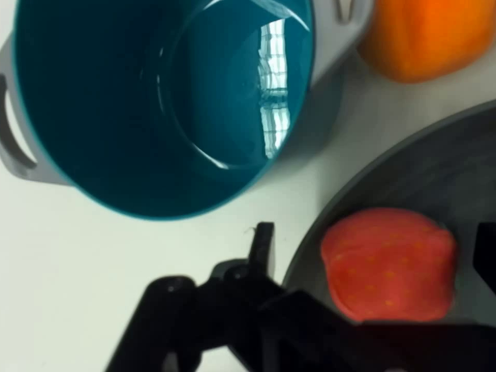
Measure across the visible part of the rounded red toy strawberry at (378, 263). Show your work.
Real span ≈ 4.9 cm
Edges: (323, 263), (455, 264)
Span in the image = √((455 - 323)² + (264 - 263)²) = 132 px
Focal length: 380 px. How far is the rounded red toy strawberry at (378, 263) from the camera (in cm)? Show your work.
Distance from the camera = focal length × real span / span in the image = 380 × 4.9 / 132 = 14.1 cm
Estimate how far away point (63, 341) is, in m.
0.266
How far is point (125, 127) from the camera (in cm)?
18.3
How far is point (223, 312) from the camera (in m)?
0.113
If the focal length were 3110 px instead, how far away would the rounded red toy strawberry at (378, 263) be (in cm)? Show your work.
Distance from the camera = focal length × real span / span in the image = 3110 × 4.9 / 132 = 115.4 cm
